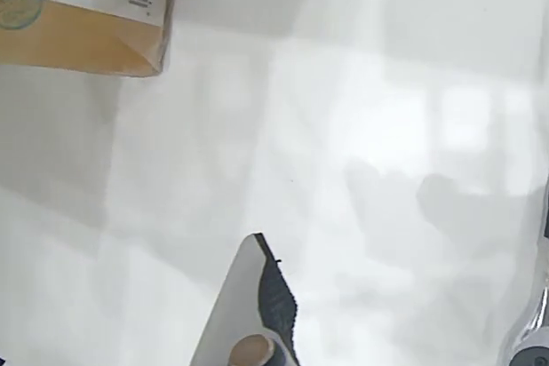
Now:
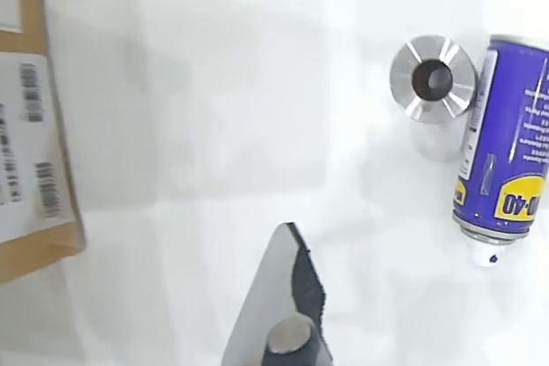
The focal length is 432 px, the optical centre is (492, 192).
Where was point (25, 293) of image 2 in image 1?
[52, 115]
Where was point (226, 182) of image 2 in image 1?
[397, 34]
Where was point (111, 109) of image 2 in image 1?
out of view
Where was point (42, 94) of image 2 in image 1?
out of view
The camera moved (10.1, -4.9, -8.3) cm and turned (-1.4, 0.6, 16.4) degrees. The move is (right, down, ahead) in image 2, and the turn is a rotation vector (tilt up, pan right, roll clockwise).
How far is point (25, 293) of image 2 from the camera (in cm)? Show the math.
Same point in image 1: (52, 115)
Lens distortion: too large to triangulate
Estimated depth ≈ 27.9 cm
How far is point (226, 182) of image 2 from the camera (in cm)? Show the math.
Same point in image 1: (397, 34)
Lens distortion: small
Without the rotation = (397, 34) rotated by (1.4, -0.6, -16.4) degrees = (349, 56)
Disparity in y = 56 - 182 = -126 px
Pixels from centre = 56 - 192 = -136 px
Depth = (focal length * move down - pixels from centre * move ahead) / disparity = (432 * (-4.9) - (-136) * (-8.3)) / (-126) = (-2116.8 - 1128.8) / (-126) = -3245.6 / (-126) = 25.8 cm
